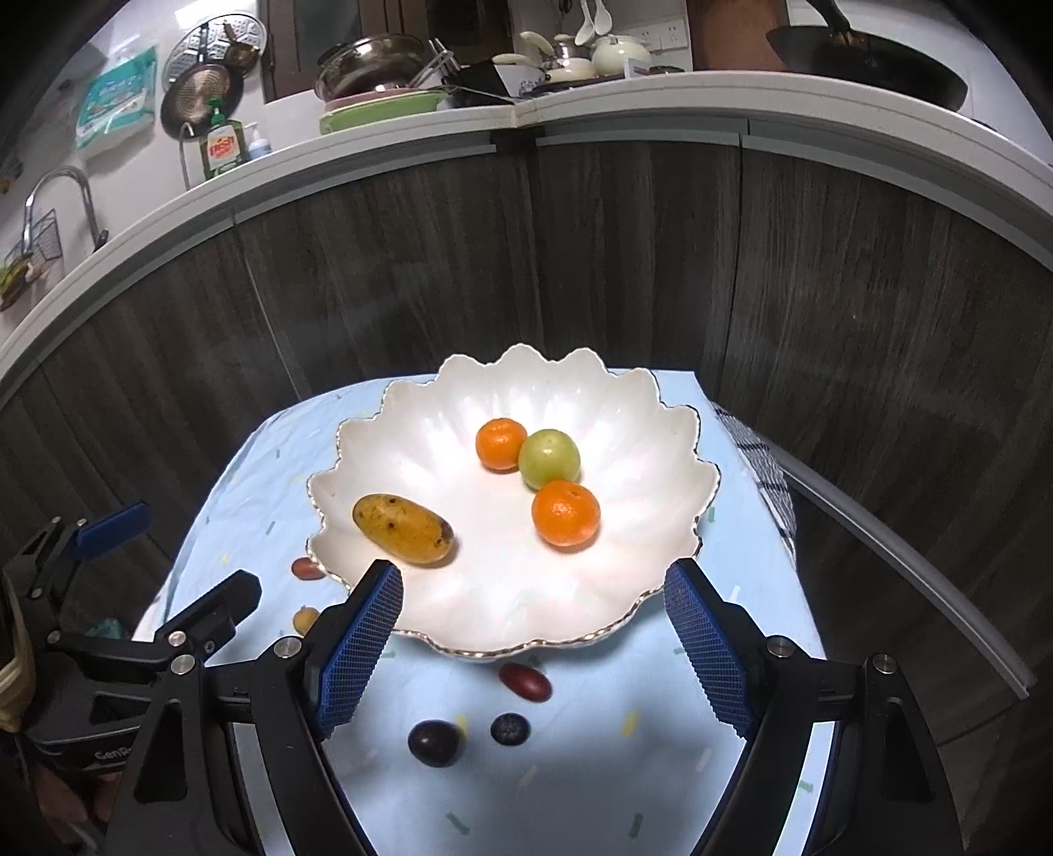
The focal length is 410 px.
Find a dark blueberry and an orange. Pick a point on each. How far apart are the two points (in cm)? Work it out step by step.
Dark blueberry: pixel (433, 741), depth ≈ 17.3 cm
Orange: pixel (565, 509), depth ≈ 26.0 cm
Gap across the image ≈ 13.9 cm
Depth gap = 26.0 − 17.3 = 8.7 cm
Distance = √(gap across the image² + depth gap²) = √(13.9² + 8.7²) = 16.4 cm
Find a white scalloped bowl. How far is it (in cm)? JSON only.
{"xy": [506, 592], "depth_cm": 25.8}
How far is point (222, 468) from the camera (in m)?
0.518
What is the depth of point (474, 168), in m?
0.496
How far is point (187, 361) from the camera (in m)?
0.408
